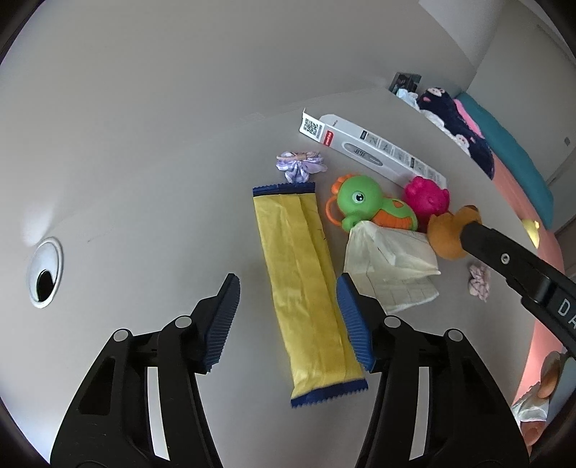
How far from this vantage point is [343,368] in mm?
105

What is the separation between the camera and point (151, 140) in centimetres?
16.1

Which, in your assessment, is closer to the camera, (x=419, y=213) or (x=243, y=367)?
(x=243, y=367)

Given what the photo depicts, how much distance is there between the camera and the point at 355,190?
154 mm

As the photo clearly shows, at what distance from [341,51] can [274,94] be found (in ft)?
0.397

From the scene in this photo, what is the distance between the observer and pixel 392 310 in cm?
13.5

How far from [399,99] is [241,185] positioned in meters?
0.384

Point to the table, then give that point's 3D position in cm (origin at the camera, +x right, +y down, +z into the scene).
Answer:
(174, 216), at (-8.5, -1.1, 15.0)

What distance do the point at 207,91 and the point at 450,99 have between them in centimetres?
63.6

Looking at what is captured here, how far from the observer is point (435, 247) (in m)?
0.141

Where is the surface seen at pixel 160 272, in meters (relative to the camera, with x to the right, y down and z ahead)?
(-0.085, 0.028, 0.129)

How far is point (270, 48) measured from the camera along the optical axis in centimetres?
16.6

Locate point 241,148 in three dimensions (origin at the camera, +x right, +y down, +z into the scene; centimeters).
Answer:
(-4.4, -7.7, 19.4)

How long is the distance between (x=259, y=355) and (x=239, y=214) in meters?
0.098

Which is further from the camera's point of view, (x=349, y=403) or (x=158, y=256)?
(x=158, y=256)

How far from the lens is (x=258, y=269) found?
0.143 metres

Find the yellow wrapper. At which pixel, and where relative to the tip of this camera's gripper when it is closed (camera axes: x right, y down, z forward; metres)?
(306,284), offset (0.011, -0.003, -0.001)

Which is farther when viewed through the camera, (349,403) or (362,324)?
(349,403)

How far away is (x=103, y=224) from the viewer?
0.134 metres
